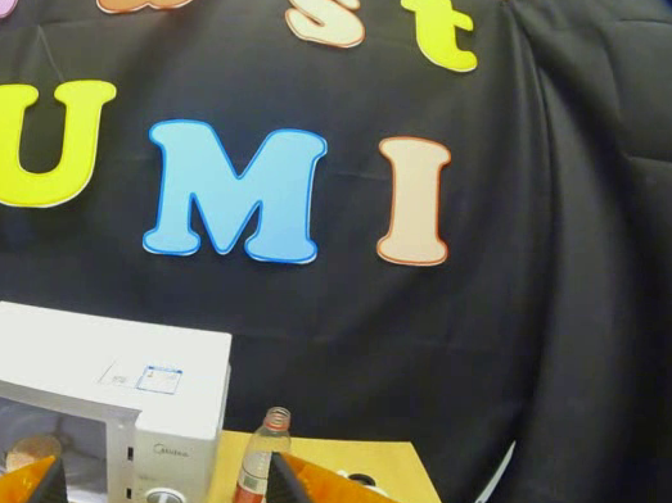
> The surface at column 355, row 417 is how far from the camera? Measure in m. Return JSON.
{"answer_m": 0.833}
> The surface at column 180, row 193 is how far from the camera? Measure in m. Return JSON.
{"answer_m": 0.743}
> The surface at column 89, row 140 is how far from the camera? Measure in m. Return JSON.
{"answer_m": 0.687}
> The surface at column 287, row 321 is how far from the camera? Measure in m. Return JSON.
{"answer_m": 0.795}
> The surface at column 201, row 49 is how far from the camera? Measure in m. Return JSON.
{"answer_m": 0.752}
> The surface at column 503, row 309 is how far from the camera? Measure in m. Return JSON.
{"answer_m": 0.916}
